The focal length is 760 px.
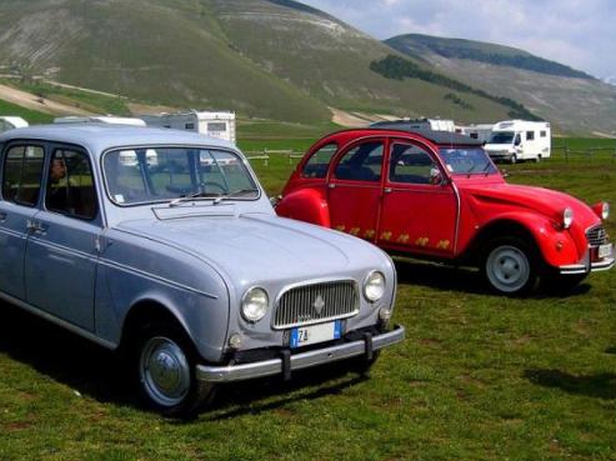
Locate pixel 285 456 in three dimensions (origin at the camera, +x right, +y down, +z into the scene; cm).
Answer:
(-14, 142, 472)

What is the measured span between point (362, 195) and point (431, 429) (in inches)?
203

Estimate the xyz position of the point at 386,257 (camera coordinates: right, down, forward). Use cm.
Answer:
(62, 21, 590)

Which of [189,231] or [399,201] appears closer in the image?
[189,231]

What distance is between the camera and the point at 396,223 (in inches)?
386

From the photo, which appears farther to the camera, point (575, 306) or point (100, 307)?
point (575, 306)

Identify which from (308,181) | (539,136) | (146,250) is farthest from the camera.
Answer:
(539,136)

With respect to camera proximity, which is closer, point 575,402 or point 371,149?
point 575,402

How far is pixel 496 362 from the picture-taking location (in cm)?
676

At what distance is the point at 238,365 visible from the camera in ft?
16.0

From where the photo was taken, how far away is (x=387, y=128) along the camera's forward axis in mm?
10764

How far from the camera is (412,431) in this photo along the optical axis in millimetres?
5156

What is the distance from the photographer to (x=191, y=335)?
492cm

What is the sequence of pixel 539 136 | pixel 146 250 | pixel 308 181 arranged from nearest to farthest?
pixel 146 250 → pixel 308 181 → pixel 539 136

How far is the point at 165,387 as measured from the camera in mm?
5327

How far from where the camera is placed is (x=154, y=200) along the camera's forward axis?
603 centimetres

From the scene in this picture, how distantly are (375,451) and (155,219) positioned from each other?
2.45 m

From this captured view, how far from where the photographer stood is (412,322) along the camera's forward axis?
27.0ft

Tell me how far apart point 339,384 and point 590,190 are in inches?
842

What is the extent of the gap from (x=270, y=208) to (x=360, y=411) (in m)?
2.10

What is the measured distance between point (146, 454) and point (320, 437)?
113cm

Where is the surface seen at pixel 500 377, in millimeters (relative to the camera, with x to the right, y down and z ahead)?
(1621, 1242, 6346)

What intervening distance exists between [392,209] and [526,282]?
1.92m
